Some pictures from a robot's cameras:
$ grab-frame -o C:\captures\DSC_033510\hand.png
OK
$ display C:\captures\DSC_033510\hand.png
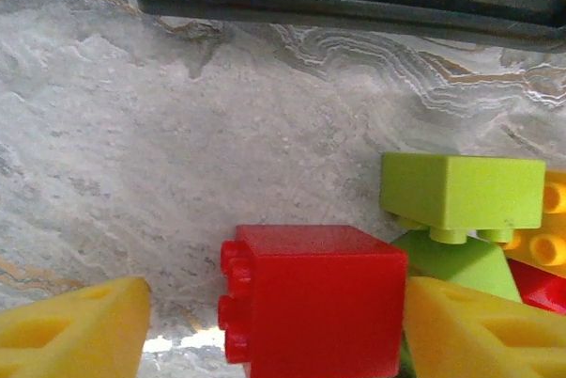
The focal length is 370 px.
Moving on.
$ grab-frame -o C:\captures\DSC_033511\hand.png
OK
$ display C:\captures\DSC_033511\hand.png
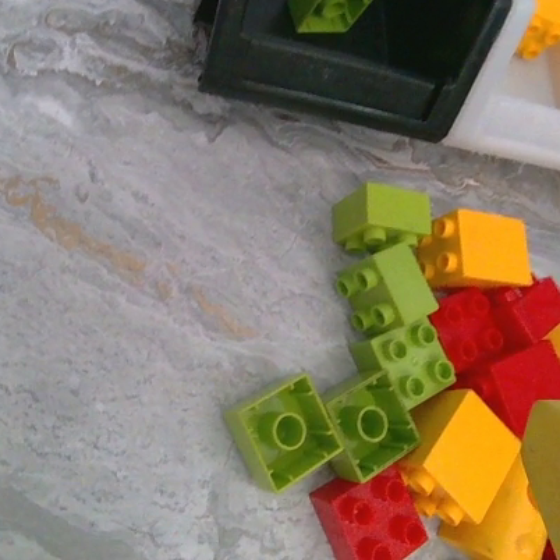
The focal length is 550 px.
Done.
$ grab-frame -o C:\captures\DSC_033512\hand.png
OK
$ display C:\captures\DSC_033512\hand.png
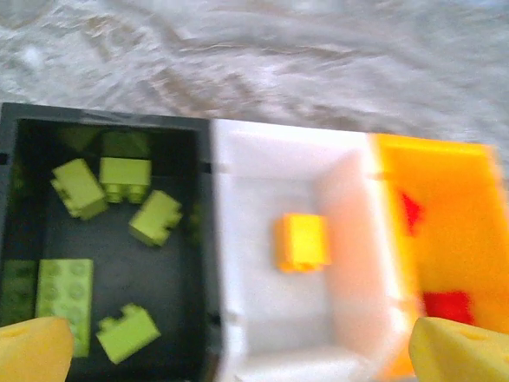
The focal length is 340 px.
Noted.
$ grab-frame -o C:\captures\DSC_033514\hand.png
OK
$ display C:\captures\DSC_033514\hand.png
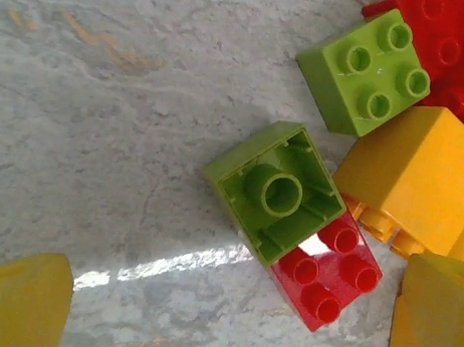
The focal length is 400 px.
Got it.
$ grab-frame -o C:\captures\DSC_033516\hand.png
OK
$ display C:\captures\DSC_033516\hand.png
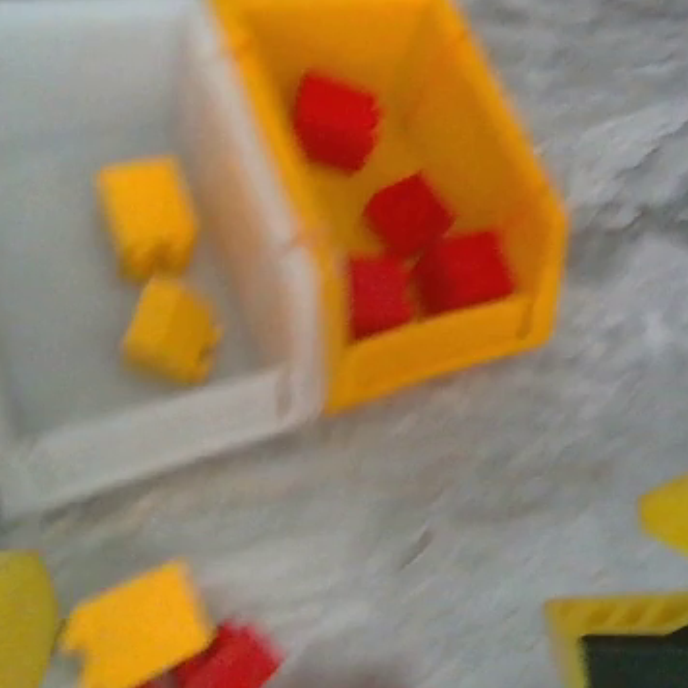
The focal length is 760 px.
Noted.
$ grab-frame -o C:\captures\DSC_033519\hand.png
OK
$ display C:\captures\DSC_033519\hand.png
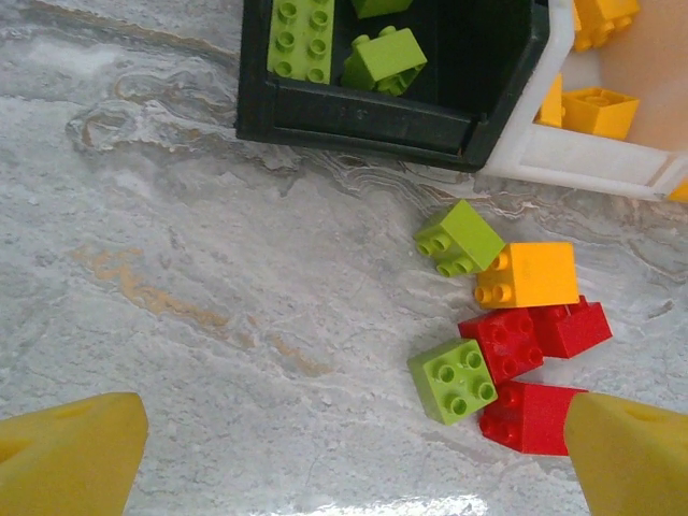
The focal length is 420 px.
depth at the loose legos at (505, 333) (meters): 0.211
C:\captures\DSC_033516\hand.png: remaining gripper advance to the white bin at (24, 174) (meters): 0.258
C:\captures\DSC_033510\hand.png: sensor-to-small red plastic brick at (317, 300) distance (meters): 0.084
